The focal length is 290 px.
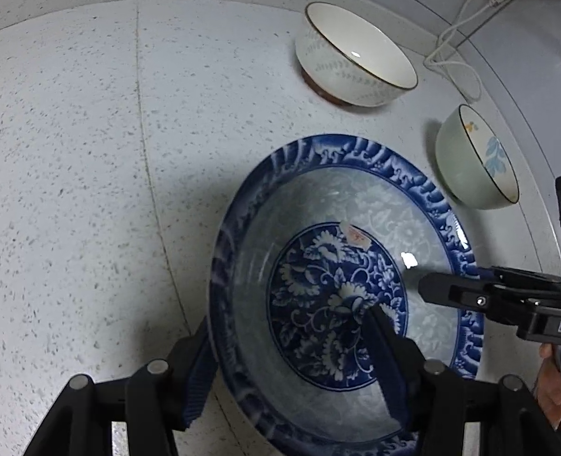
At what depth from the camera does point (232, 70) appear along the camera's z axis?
0.641 ft

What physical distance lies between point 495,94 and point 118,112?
600mm

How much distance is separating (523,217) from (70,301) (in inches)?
23.87

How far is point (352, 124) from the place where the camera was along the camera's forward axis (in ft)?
0.750

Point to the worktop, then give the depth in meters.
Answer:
(59,184), 0.119 meters

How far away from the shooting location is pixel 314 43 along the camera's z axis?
17.6 cm

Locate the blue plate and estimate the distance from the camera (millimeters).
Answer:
[338,309], 152 millimeters

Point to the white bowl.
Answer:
(354, 58)

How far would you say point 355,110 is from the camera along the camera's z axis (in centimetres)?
24.0

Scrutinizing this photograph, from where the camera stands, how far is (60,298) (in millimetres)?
103

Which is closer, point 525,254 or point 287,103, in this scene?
point 287,103

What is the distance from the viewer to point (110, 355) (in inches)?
4.16

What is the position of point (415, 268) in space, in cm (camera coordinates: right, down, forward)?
(9.0, 2.7, 17.4)

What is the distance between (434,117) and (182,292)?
36.2 centimetres

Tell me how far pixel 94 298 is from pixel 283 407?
10.0 centimetres

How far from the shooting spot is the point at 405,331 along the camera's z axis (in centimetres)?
16.2

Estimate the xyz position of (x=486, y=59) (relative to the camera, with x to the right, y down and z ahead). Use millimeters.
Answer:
(401, -342, 382)

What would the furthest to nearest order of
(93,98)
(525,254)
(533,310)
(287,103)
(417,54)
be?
(417,54) > (525,254) > (287,103) > (93,98) > (533,310)

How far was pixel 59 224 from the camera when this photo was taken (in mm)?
114

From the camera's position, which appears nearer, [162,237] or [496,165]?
[162,237]
